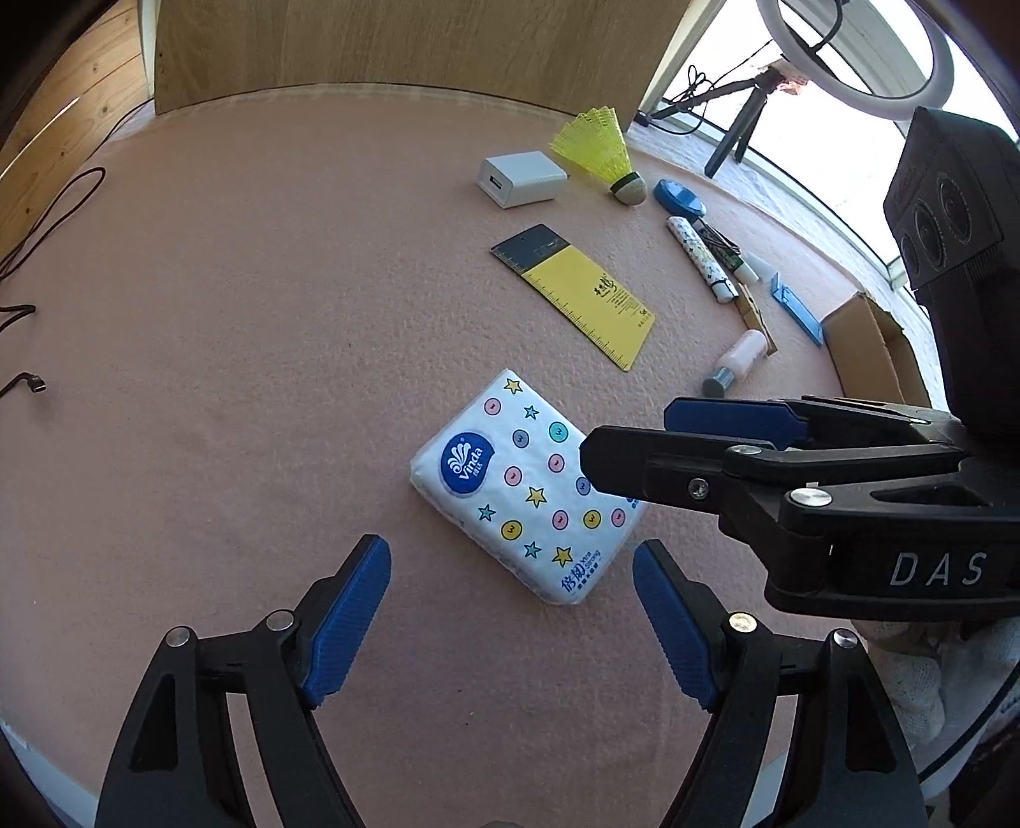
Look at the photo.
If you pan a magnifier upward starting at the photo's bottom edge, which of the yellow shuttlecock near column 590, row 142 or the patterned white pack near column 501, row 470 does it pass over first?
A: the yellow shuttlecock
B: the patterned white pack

B: the patterned white pack

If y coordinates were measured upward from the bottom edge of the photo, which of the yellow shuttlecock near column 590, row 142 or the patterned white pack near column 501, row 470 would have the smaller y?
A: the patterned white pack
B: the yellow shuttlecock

A: the patterned white pack

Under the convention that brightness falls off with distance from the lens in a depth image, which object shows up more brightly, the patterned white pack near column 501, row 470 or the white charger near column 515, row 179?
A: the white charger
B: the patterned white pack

B: the patterned white pack

